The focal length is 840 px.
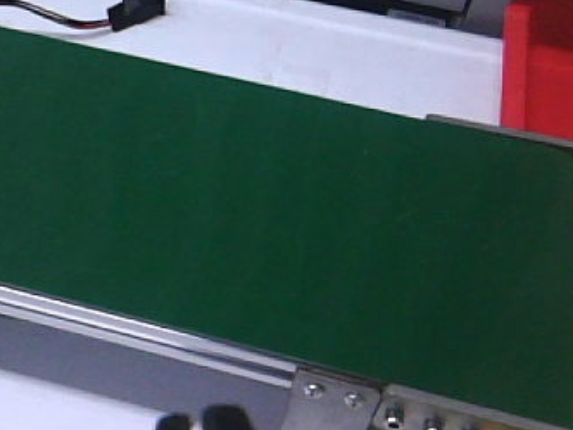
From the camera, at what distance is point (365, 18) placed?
1.877ft

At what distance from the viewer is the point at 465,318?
0.342 meters

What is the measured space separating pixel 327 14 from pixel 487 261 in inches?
10.42

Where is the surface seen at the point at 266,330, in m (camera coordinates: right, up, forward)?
(-0.008, -0.045, 0.328)

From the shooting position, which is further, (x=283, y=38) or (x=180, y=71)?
(x=283, y=38)

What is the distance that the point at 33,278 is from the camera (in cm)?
33.1

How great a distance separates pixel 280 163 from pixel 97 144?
8.4cm

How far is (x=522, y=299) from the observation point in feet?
1.151

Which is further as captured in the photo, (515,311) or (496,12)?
(496,12)

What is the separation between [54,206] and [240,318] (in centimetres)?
9.6

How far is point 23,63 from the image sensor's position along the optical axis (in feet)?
1.337

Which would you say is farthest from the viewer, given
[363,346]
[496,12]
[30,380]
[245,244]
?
[496,12]

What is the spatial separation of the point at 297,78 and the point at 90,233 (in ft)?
0.718

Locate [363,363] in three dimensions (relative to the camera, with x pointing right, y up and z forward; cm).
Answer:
(2.9, -5.7, 32.4)

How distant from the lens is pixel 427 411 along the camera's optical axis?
12.54 inches

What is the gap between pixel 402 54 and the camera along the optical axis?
55.2 cm

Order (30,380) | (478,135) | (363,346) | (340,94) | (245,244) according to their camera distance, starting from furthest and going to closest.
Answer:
1. (340,94)
2. (478,135)
3. (30,380)
4. (245,244)
5. (363,346)

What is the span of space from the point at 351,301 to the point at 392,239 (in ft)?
0.126

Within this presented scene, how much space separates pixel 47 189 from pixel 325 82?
0.723ft

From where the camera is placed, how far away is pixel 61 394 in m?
0.377

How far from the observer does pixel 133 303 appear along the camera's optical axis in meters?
0.329

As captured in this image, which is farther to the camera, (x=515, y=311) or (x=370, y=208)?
(x=370, y=208)

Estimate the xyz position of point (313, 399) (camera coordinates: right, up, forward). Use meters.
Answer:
(0.010, -0.072, 0.330)
